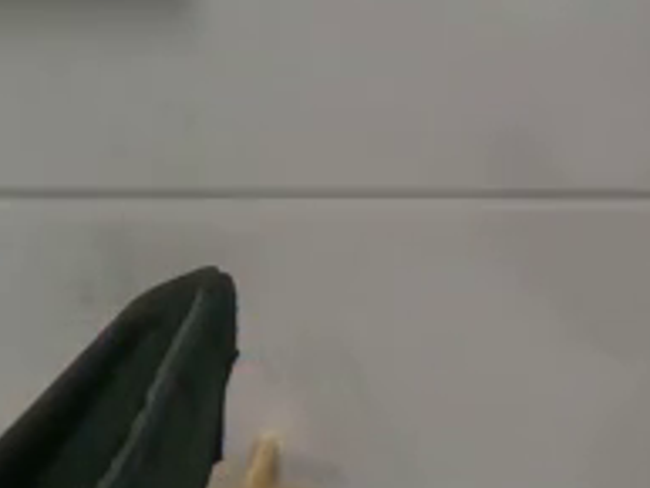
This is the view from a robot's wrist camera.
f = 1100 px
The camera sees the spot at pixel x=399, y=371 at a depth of 352 mm.
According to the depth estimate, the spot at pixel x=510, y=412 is 351 mm from the camera.
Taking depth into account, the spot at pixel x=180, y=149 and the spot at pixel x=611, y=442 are 160 mm apart.
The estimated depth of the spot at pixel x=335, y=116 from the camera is 313 mm.
